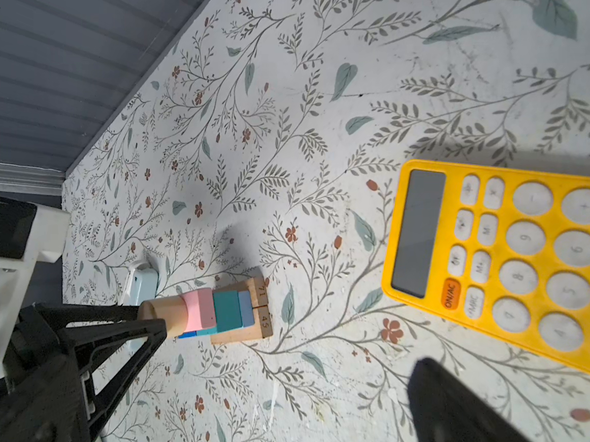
Query: Would the pink block at [201, 318] require a move to the left to line up with the stationary gripper? Return JSON.
Result: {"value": false}
Query: Is the gripper situated to the left of the teal block at [225, 299]? Return JSON.
Result: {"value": false}
Query: State which side of the image the tan cylinder should be moved toward to align with the gripper. Return JSON.
Result: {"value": "right"}
